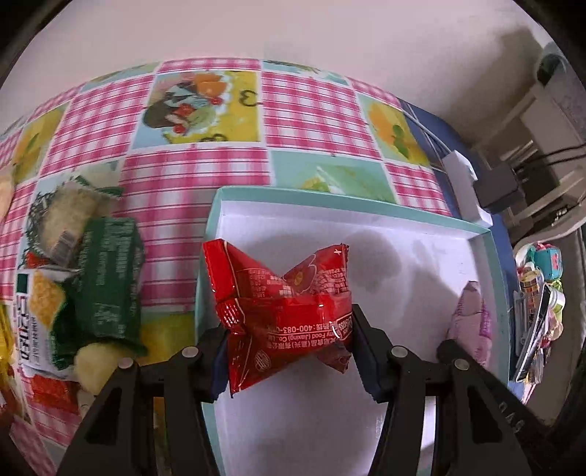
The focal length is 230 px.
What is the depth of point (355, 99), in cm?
23.7
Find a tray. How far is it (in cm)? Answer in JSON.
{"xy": [308, 420], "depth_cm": 11.5}
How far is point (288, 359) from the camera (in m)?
0.083
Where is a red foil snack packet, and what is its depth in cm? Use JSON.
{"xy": [277, 319], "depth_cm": 8.2}
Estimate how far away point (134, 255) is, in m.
0.107
